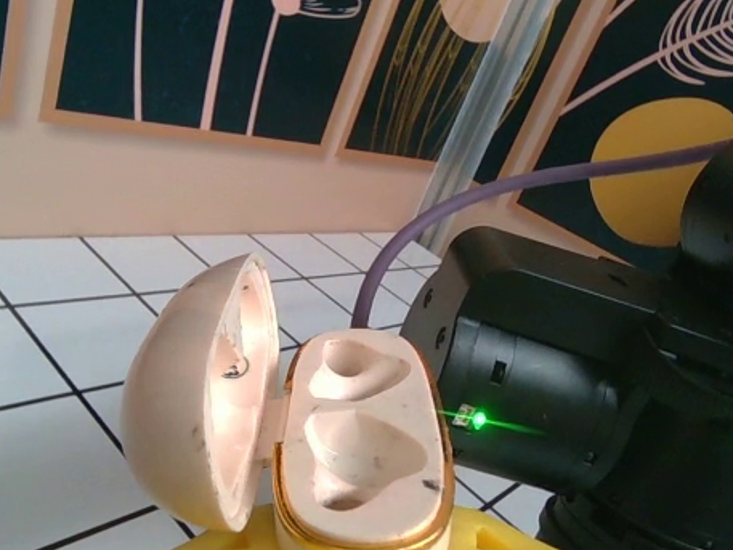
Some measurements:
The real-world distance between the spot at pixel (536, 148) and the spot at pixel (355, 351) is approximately 83.2 cm.
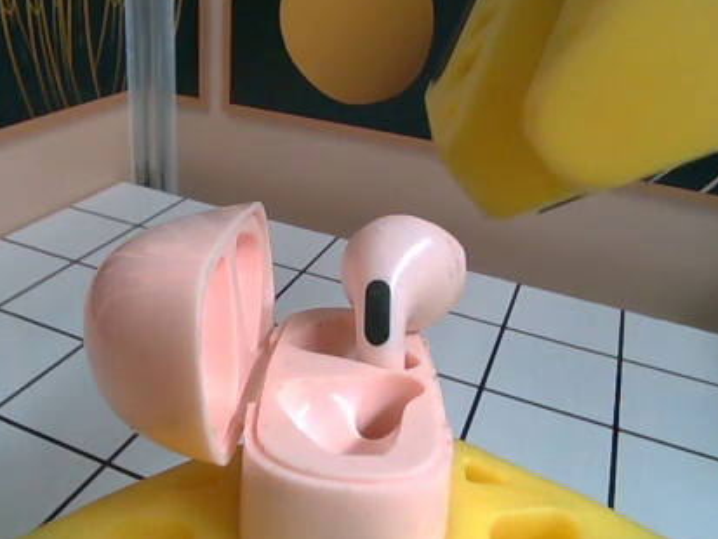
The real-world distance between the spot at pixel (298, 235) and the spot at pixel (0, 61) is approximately 34.6 cm.
